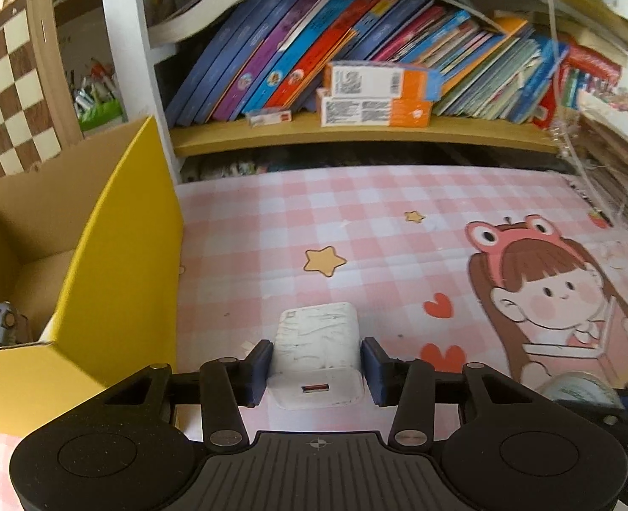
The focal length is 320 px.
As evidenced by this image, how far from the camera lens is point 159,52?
28.5 centimetres

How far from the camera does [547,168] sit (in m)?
0.46

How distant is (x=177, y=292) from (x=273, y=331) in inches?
3.47

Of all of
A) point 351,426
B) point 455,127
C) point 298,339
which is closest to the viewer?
point 298,339

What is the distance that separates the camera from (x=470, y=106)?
412mm

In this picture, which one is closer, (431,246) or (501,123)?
(431,246)

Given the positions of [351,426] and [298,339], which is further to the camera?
[351,426]

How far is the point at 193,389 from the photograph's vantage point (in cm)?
8.7

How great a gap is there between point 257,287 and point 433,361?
14.2 centimetres

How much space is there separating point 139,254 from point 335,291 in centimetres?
14.3

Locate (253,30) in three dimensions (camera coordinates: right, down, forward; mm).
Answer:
(-78, -286, 322)

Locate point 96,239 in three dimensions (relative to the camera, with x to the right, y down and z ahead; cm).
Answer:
(-10.1, -0.9, 12.1)

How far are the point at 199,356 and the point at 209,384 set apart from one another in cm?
13.2

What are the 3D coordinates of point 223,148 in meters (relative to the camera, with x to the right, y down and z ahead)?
(-0.112, -0.132, 0.363)

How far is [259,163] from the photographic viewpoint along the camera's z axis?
439 millimetres

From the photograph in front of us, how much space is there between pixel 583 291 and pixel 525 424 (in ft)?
0.93

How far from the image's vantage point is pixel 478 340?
0.664 feet

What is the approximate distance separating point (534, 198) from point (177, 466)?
449 mm

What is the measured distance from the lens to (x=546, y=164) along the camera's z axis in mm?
451

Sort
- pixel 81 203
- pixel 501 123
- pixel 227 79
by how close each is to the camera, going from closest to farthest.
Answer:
pixel 81 203, pixel 227 79, pixel 501 123

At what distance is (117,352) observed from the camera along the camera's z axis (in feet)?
0.40

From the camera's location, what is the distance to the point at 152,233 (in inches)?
7.75

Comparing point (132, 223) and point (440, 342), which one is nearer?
point (132, 223)
